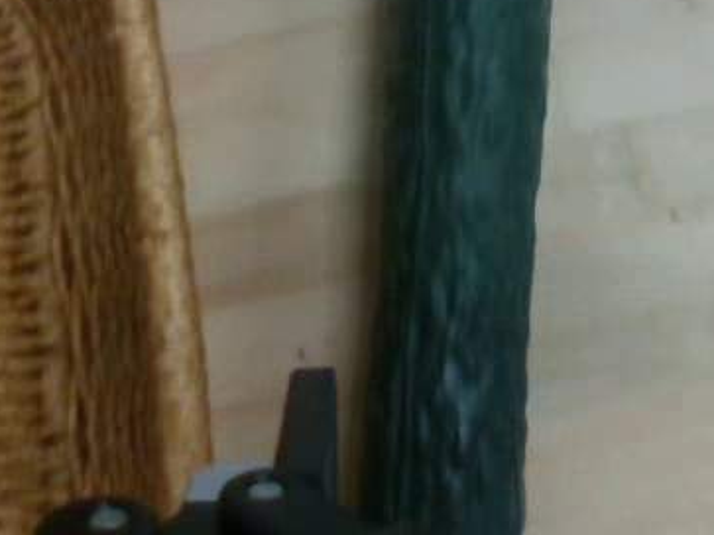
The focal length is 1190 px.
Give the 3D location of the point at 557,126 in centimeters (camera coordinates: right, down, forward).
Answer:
(5.1, -3.6, 29.9)

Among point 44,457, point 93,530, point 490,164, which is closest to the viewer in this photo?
point 93,530

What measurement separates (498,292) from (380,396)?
1.32 inches

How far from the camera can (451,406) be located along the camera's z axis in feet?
0.806

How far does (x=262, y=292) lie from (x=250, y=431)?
0.034m

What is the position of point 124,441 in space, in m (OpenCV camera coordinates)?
(-0.052, 0.039, 0.276)

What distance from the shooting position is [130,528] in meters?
0.122

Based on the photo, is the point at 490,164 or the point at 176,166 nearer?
the point at 176,166

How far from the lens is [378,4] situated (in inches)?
12.39

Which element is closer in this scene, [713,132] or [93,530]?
[93,530]

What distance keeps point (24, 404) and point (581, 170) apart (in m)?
0.146

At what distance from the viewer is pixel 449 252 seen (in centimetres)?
25.4

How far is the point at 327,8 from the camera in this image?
0.316 metres

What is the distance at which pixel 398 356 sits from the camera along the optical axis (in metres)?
0.253

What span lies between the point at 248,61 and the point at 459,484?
5.20 inches

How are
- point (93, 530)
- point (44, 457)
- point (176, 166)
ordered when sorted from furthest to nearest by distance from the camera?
point (44, 457)
point (176, 166)
point (93, 530)

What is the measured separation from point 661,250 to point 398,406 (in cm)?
8.2

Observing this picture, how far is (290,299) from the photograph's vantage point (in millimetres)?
294

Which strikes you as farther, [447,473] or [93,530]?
[447,473]

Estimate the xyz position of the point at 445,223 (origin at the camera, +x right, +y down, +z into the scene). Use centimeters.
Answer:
(1.9, -1.0, 25.5)

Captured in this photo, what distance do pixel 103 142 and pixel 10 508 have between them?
3.49 inches

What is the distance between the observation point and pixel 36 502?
0.282 meters

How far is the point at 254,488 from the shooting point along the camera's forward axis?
13.2 centimetres
